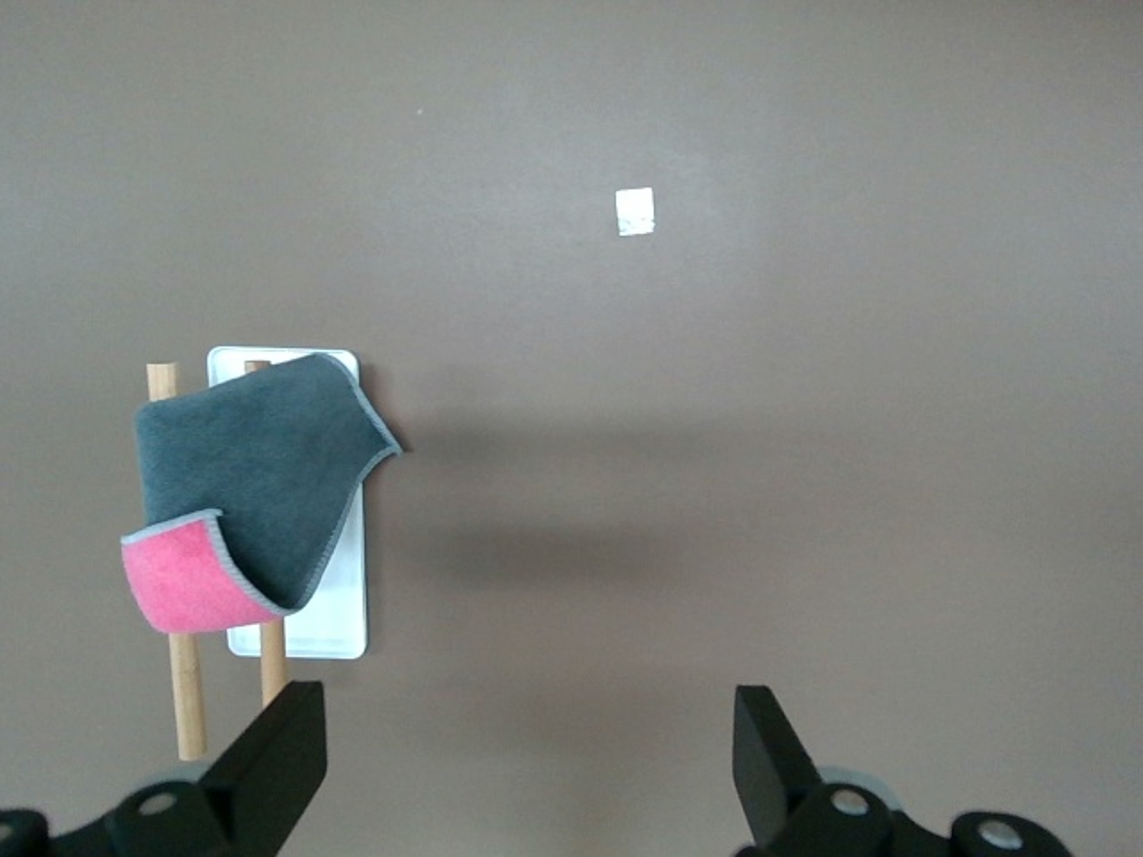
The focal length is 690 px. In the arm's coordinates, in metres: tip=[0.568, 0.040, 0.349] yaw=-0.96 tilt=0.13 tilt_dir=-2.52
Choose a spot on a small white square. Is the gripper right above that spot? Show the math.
Small white square: at (634, 213)
Where the gripper would land: (562, 414)
Error right in the picture ~ 0.053 m
Error up in the picture ~ 0.142 m
Picture right, in the arm's axes = (cos(yaw), sin(yaw)) = (cos(-0.96), sin(-0.96)) = (0.574, -0.819)
Picture up, in the arm's axes = (-sin(yaw), cos(yaw)) = (0.819, 0.574)
Move = error right * picture right + error up * picture up = 0.053 * (0.574, -0.819) + 0.142 * (0.819, 0.574) = (0.147, 0.038) m
Goal = tip + move = (0.568, 0.040) + (0.147, 0.038) = (0.715, 0.078) m
Length of the move = sqrt(0.147**2 + 0.038**2) = 0.152 m
Lined up (within 0.02 m)? 0.152 >= 0.02, so no
